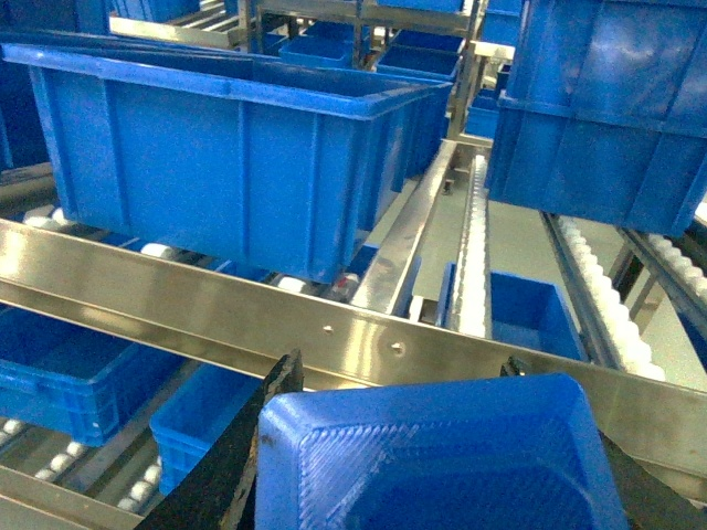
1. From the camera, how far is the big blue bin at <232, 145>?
38.5 centimetres
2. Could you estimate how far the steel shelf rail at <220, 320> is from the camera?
39.6 centimetres
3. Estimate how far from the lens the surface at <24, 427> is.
88.6 centimetres
